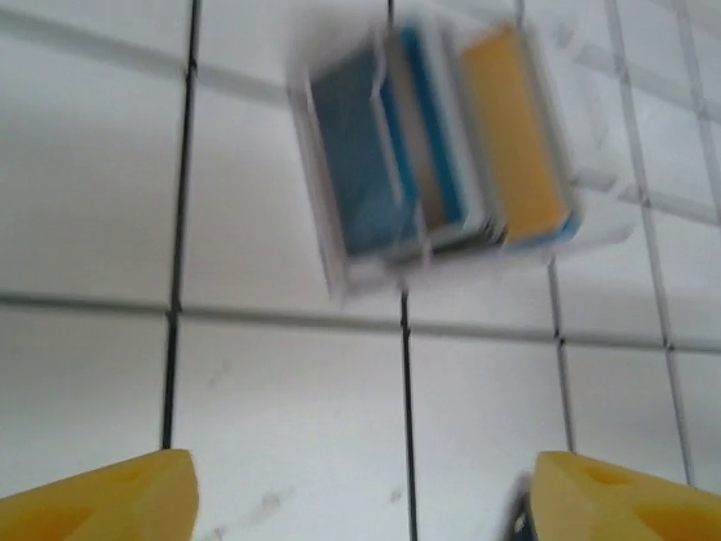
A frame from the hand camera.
Need to know how much deeper the point at [682, 415] is than the point at [327, 203].
0.090 meters

Straight-line distance, the point at [315, 296] to the point at [23, 101]?
0.126 meters

the depth at the point at [23, 101]?
0.178 meters

In this picture, how far from the camera is the point at [695, 355]?
0.335 meters

Less than 0.6 meters from the camera: is that where the point at [601, 177] is?
Yes

Is the point at [315, 296] less than 0.36 meters from the camera?
Yes

